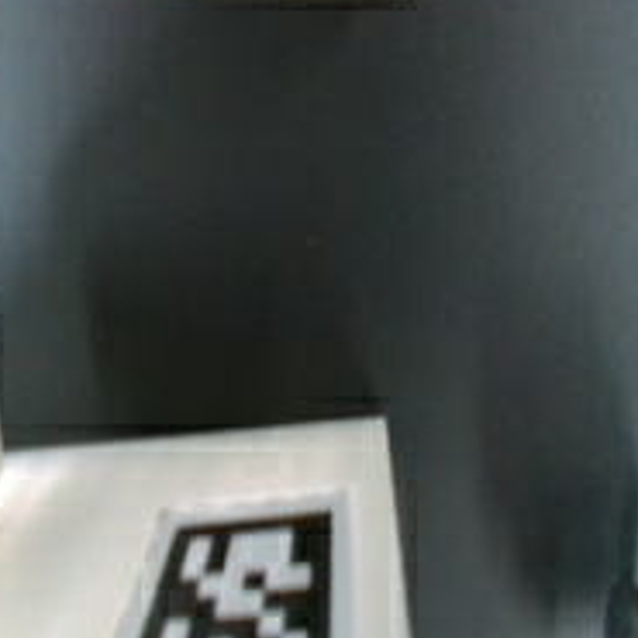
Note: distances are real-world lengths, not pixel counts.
measured distance the point at column 563, row 632 to the point at column 325, row 208: 55 millimetres.
the point at column 446, row 18 distance from the point at column 491, row 115: 10 millimetres.
3D dist the point at column 546, row 205 to the point at column 625, row 443: 25 millimetres.
measured depth of the point at column 325, row 208: 80 millimetres.
